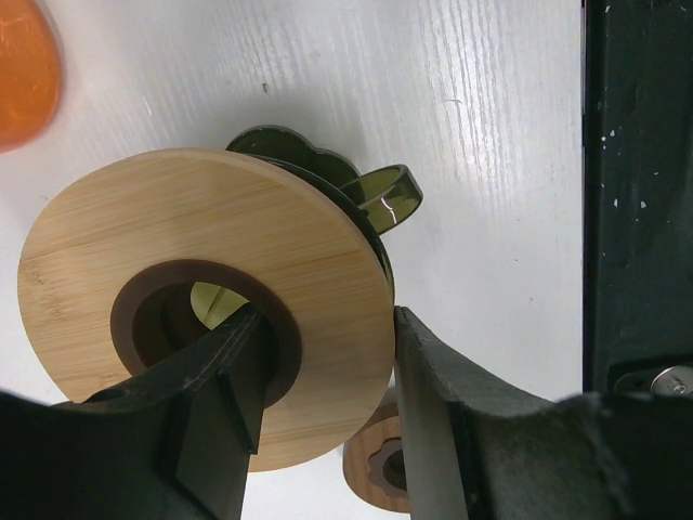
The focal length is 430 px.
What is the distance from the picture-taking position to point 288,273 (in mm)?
121

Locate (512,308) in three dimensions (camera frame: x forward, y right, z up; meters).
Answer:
(0.253, 0.097, -0.026)

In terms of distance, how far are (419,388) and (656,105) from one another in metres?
0.198

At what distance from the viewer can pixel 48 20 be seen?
0.183 m

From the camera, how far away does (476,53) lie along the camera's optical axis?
19.1cm

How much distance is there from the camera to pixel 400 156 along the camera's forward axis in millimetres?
212

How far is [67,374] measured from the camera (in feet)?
0.465

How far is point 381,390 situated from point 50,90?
197 millimetres

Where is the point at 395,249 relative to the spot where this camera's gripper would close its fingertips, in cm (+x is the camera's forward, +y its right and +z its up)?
(8.5, 2.9, 2.4)

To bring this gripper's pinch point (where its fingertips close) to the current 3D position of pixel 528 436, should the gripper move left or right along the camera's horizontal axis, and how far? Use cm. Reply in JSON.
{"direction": "right", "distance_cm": 2.3}

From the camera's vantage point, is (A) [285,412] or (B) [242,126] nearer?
(A) [285,412]

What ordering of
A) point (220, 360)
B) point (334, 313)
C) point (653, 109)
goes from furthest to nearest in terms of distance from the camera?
point (653, 109) → point (334, 313) → point (220, 360)

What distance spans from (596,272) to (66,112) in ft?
0.954

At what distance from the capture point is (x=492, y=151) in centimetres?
21.1

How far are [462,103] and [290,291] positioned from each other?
13.4cm

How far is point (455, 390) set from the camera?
0.075 metres

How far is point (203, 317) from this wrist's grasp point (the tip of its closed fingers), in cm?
5.0

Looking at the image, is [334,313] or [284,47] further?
[284,47]

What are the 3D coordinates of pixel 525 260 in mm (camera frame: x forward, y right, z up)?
(239, 99, 2)

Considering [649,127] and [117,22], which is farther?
[649,127]

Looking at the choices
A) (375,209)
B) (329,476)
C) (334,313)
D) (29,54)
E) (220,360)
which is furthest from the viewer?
(329,476)

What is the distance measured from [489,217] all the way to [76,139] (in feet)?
0.700

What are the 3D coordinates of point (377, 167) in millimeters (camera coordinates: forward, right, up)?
(214, 13, 49)

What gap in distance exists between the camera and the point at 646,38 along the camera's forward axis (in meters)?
0.188

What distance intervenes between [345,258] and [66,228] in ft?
0.257

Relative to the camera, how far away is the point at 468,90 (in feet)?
0.649

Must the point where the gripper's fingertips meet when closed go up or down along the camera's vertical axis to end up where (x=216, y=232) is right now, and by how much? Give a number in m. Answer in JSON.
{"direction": "up", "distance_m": 0.025}
